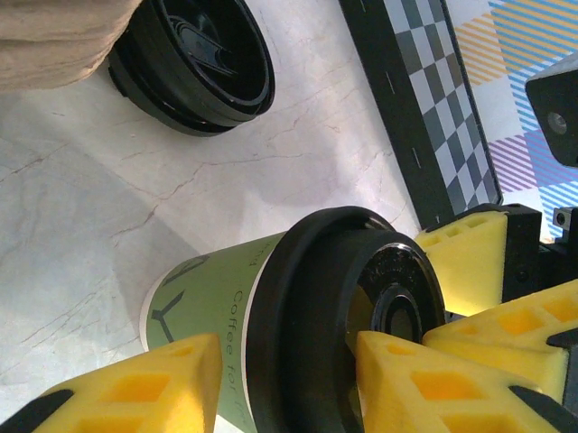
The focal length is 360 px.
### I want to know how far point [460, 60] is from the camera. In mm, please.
452 mm

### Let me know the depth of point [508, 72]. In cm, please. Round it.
49 cm

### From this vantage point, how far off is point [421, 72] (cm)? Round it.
36 cm

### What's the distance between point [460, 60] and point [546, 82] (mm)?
366 mm

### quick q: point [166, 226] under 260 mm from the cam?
Yes

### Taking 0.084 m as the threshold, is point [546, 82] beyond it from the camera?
Yes

